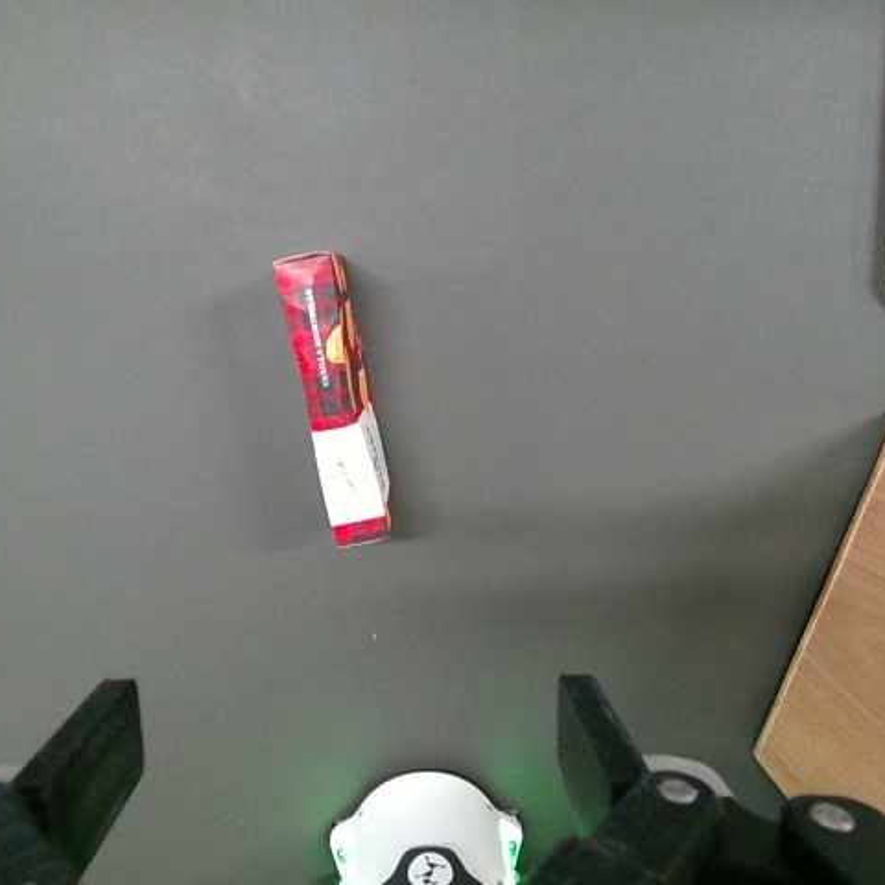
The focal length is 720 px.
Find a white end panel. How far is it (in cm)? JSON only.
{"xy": [351, 471], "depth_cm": 53.5}
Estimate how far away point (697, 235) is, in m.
0.583
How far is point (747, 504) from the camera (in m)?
0.638
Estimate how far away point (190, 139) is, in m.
0.562
